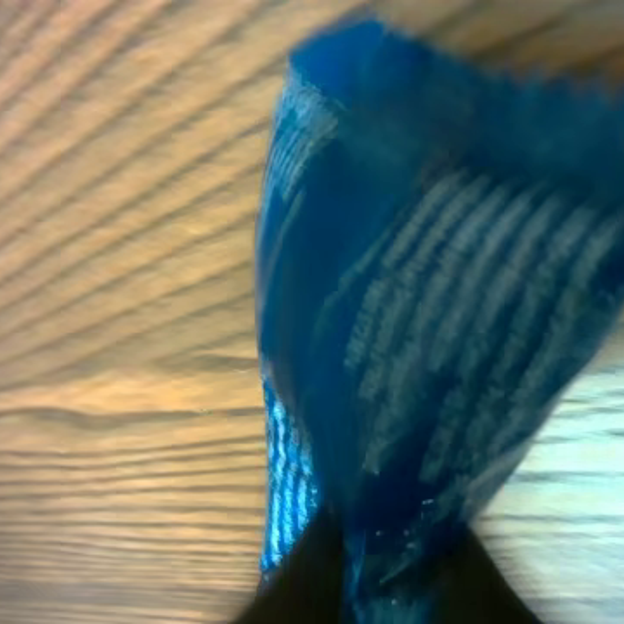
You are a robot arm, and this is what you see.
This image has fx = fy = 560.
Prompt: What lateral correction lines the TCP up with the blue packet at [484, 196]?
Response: right: 0.5 inches

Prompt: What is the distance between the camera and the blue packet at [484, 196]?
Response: 2.8 inches

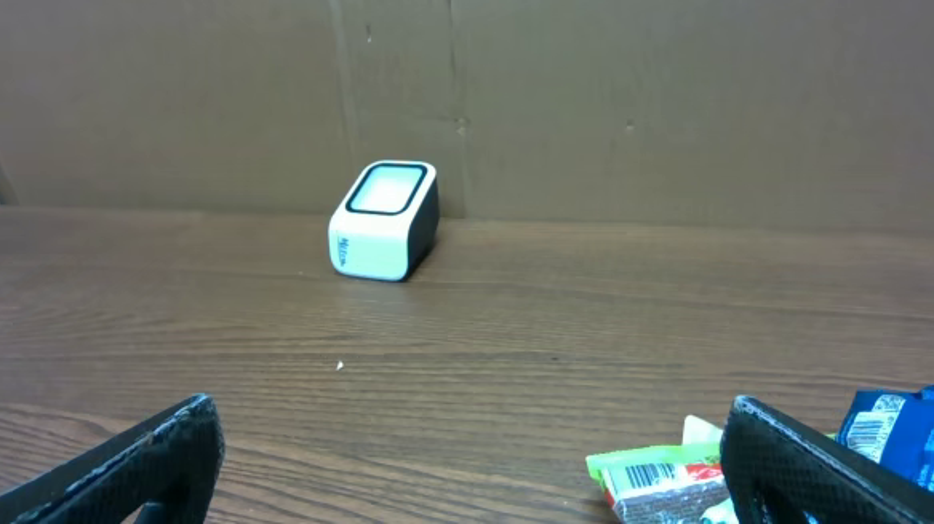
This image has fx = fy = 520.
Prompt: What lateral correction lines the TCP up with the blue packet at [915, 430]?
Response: right: 6.7 inches

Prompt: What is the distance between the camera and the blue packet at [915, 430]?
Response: 7.7 inches

